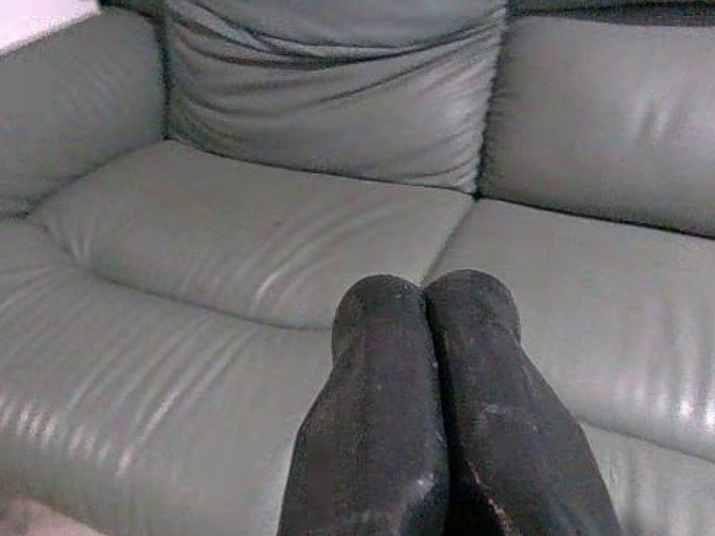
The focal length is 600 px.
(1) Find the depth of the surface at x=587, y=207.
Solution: 74.0cm
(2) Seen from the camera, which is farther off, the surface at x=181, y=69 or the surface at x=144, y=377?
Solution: the surface at x=181, y=69
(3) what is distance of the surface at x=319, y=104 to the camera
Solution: 84.0cm
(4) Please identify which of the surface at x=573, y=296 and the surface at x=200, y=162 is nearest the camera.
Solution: the surface at x=573, y=296
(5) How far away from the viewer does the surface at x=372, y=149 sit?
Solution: 83.6cm
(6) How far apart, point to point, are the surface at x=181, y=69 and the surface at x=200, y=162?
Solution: 14.4cm
